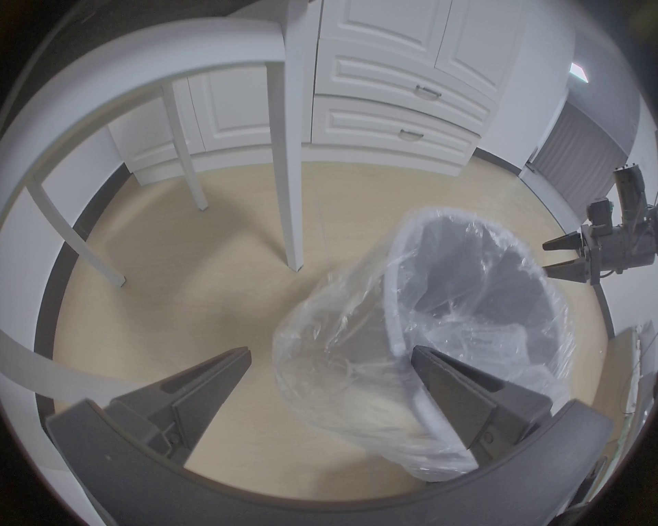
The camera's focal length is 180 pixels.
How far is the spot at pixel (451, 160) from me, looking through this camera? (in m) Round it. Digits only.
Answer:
0.68
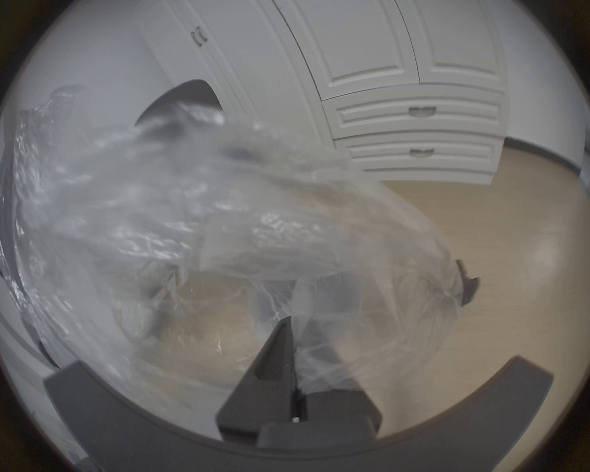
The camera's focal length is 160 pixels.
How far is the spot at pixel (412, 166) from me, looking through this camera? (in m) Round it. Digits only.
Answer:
0.60
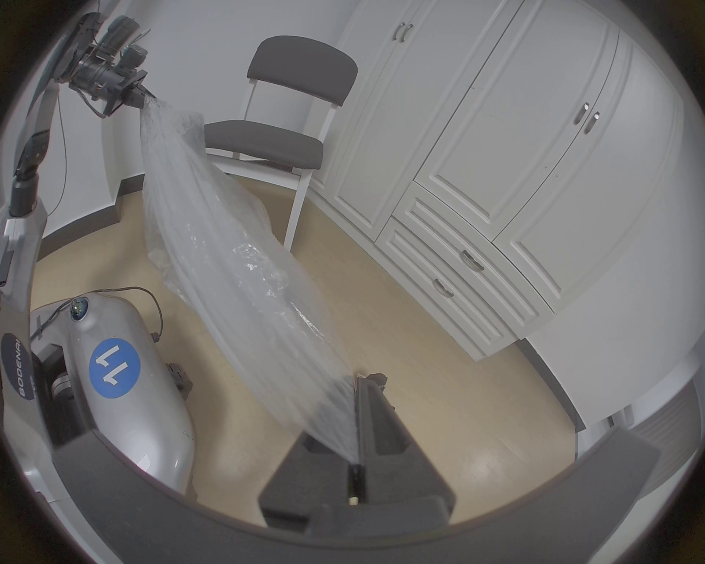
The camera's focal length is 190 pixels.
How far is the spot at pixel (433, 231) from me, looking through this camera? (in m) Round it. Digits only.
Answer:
0.74
